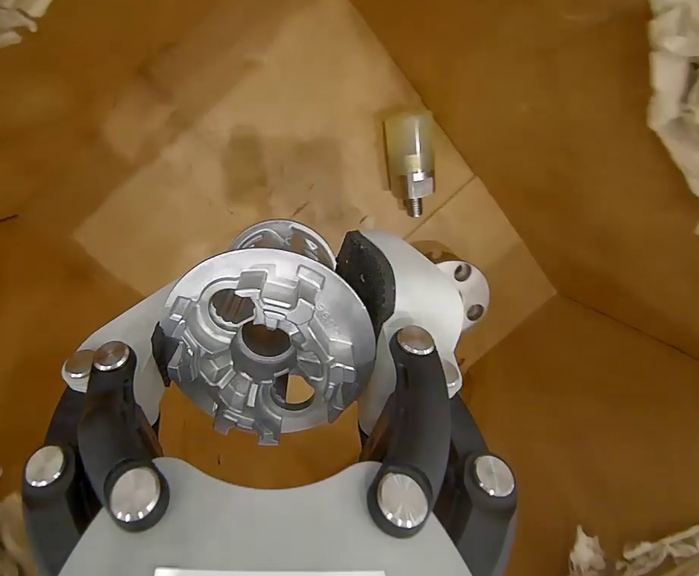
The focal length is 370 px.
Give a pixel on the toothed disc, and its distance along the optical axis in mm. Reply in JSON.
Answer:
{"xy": [265, 345], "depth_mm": 99}

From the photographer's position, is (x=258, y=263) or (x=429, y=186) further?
(x=429, y=186)

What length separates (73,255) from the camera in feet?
0.604

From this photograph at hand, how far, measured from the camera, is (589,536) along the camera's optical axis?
19.2cm

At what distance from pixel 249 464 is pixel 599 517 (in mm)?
184

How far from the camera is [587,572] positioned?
184 mm

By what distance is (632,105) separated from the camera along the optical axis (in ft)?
0.378

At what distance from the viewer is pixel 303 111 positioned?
19.6cm

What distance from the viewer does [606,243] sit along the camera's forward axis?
18.6cm

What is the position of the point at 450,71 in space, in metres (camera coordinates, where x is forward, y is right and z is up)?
(0.171, 0.048, 0.103)

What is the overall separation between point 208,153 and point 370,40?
0.369ft

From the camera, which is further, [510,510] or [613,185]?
[613,185]

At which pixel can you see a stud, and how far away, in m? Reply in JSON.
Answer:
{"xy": [410, 161], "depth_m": 0.206}

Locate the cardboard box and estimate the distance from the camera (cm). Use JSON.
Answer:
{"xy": [502, 49], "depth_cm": 13.7}

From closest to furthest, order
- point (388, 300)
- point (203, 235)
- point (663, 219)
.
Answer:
point (388, 300), point (663, 219), point (203, 235)

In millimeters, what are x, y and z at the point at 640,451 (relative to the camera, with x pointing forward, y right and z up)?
(201, 143, -81)

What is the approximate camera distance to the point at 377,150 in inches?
8.50

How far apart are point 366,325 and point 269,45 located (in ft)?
0.553

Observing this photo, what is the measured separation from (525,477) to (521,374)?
0.213 ft

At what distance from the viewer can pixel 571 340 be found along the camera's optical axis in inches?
10.28
